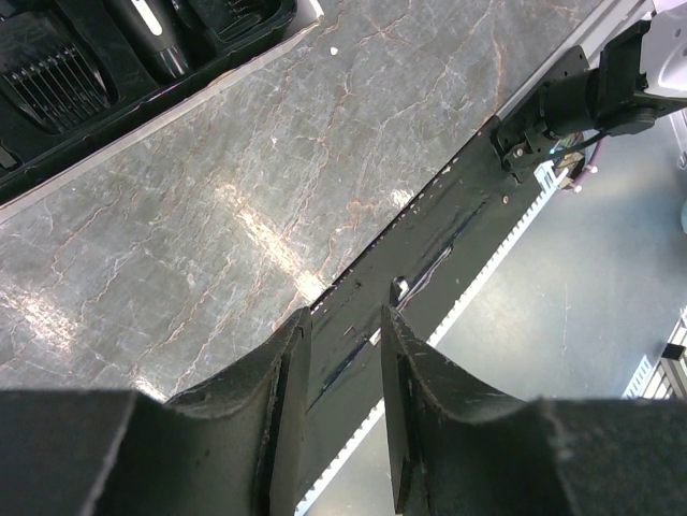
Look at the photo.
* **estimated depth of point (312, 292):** 36.3cm
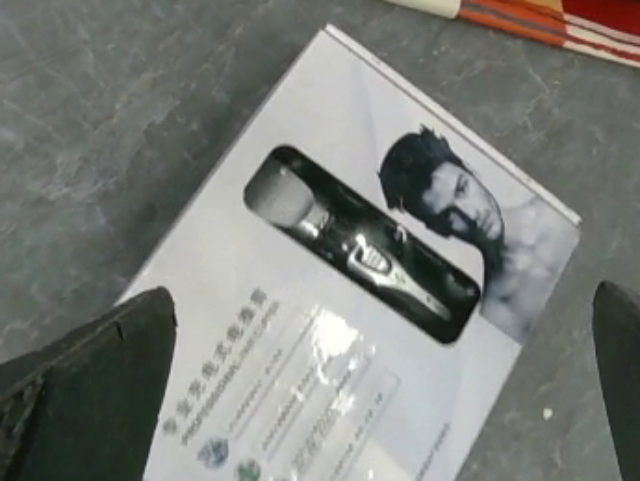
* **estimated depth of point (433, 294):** 42.2cm
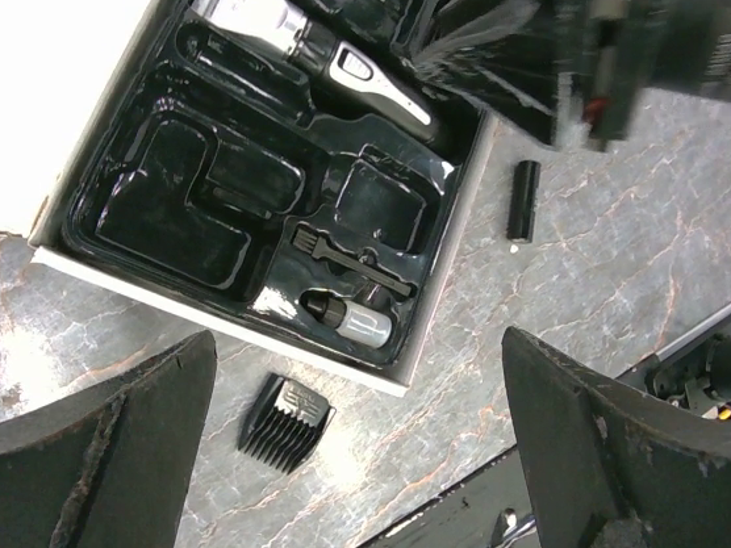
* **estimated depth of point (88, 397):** 9.4cm
